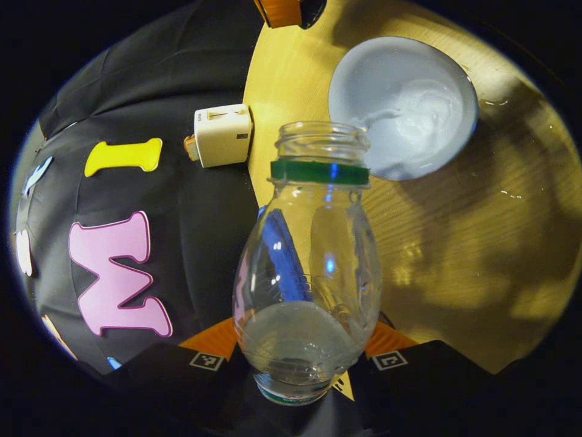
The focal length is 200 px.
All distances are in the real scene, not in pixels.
* **the point at (x=342, y=319) ↔ the point at (x=187, y=98) distance:** 755 mm.
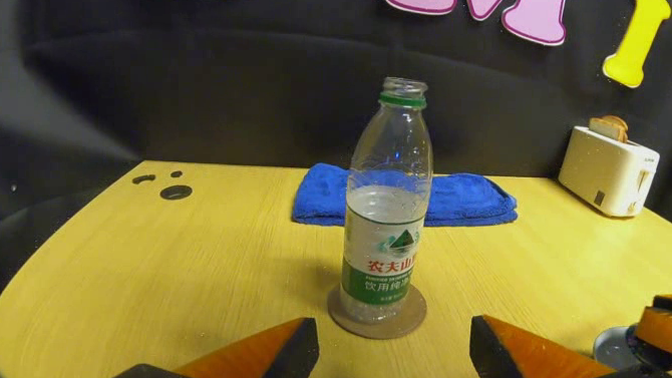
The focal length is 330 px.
* **the round coaster at (x=385, y=330) ↔ the wooden table at (x=146, y=271) distance:** 278 mm.
